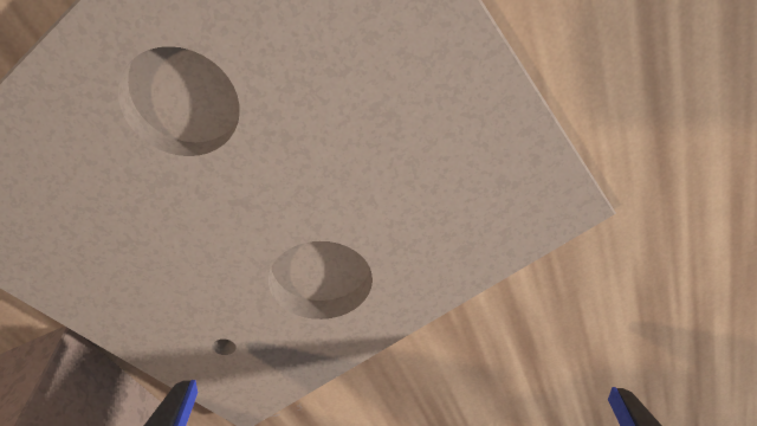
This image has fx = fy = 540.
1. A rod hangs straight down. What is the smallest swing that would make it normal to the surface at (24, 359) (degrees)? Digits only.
90
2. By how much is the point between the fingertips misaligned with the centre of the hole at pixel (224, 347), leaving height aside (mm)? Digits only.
45
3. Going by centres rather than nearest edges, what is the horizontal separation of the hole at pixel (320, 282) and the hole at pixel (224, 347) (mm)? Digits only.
33
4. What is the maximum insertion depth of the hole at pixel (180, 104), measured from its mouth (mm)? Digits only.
6
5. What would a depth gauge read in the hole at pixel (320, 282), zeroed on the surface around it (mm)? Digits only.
7
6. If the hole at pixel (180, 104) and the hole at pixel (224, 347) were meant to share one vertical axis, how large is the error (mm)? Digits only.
67
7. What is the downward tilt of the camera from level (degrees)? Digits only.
55
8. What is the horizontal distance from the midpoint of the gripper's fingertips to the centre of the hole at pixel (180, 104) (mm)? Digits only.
74
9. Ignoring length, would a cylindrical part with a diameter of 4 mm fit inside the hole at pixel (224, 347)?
yes
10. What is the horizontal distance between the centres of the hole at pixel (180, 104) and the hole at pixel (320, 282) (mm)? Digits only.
52
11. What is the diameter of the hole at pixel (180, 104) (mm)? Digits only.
22
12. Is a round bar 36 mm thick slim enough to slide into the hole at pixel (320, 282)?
no
